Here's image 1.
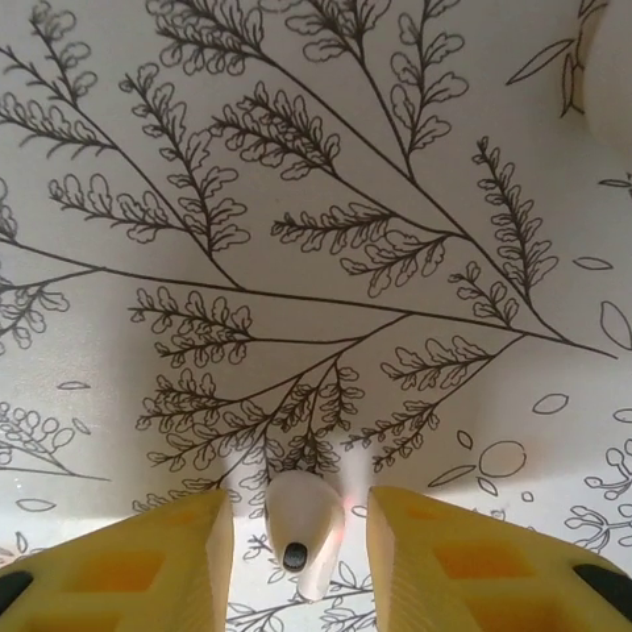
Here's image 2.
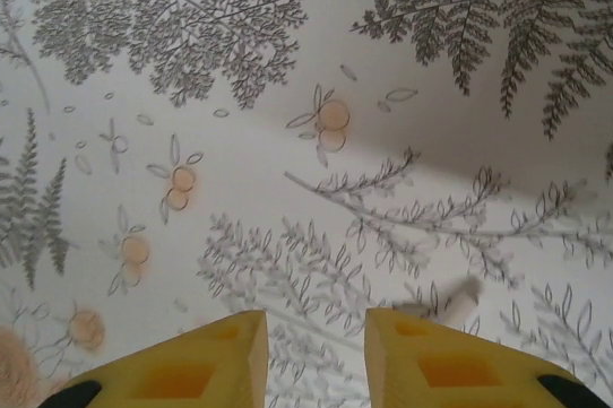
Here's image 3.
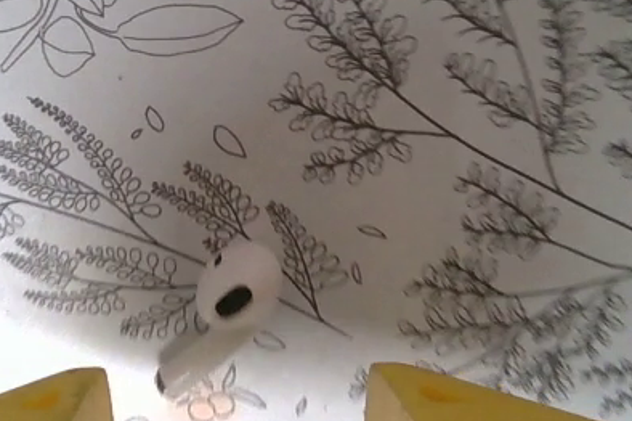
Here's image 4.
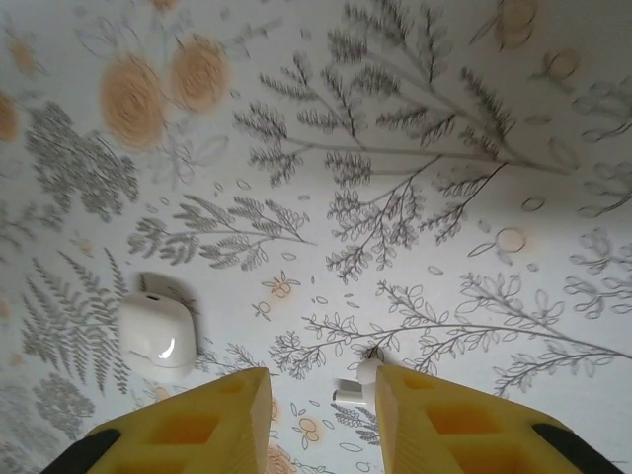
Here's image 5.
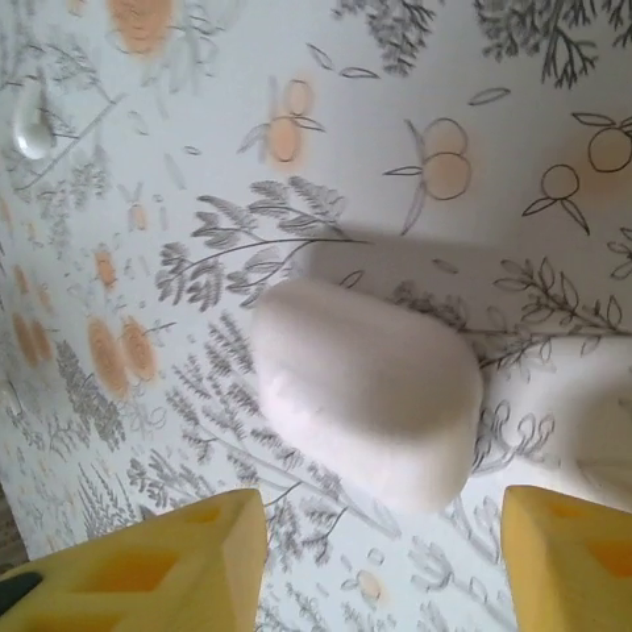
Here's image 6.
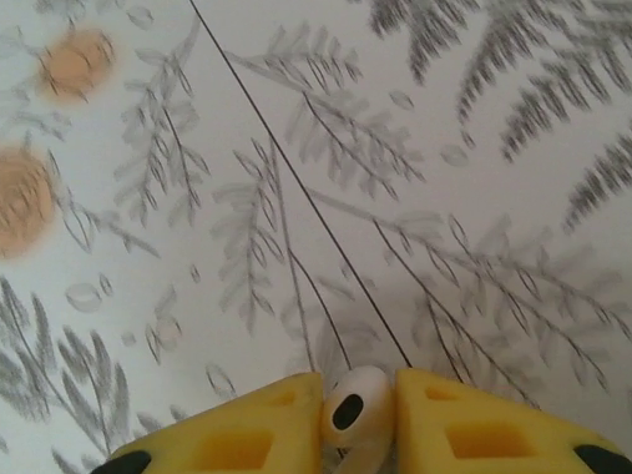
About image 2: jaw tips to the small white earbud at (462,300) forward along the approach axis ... 3.2 centimeters
